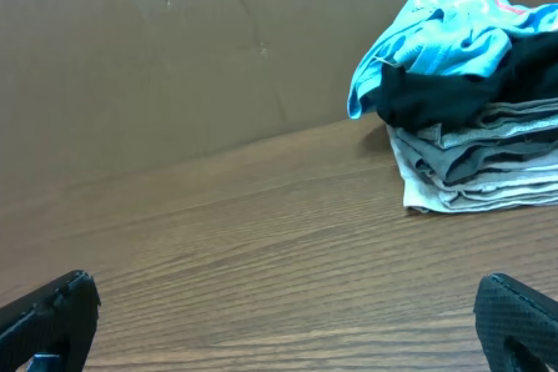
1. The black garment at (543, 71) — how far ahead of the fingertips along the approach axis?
~26.4 cm
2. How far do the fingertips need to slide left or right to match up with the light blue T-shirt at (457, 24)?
right by 15.2 cm
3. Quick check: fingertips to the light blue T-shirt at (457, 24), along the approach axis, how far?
~30.4 cm
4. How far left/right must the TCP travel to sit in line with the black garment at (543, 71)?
right by 21.5 cm
